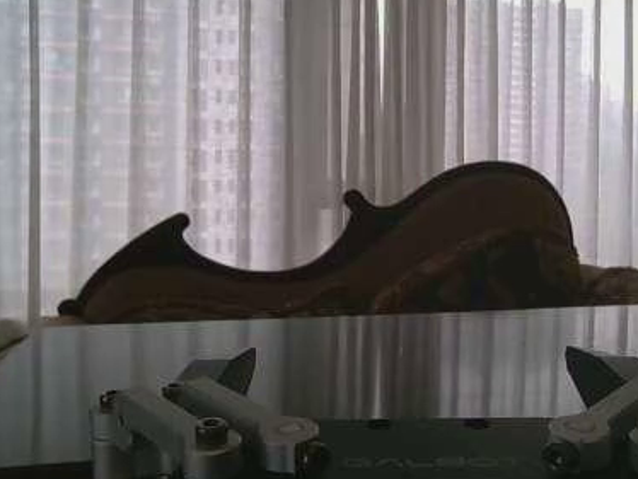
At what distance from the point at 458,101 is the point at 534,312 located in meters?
2.137

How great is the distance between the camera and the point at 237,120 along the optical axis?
8.842ft

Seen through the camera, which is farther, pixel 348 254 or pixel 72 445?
pixel 348 254

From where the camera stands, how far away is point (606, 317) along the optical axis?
2.840ft

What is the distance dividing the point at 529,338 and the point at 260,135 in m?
2.079

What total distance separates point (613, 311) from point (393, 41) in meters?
2.123

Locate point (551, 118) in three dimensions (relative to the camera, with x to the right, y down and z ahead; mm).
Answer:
(1060, -553, 2964)

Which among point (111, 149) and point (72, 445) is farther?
point (111, 149)

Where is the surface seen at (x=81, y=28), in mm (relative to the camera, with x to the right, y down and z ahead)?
(-890, -797, 2562)

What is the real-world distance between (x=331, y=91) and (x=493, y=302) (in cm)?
120.6

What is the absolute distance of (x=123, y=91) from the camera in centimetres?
260.7

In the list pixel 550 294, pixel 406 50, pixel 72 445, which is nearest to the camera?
pixel 72 445

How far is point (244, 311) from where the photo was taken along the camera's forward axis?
1.944m

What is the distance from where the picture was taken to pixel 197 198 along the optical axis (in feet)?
8.834

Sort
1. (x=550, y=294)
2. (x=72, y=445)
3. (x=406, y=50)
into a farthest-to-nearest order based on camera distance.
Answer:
(x=406, y=50) → (x=550, y=294) → (x=72, y=445)

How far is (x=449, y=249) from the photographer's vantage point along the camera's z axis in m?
2.112

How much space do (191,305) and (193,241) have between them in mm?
780

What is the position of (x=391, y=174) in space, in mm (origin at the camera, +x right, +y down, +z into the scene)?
(310, -278, 2841)

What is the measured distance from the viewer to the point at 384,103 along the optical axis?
281.0cm

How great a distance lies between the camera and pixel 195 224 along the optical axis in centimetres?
268.7

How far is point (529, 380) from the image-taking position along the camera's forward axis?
0.622 metres

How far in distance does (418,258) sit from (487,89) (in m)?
1.116
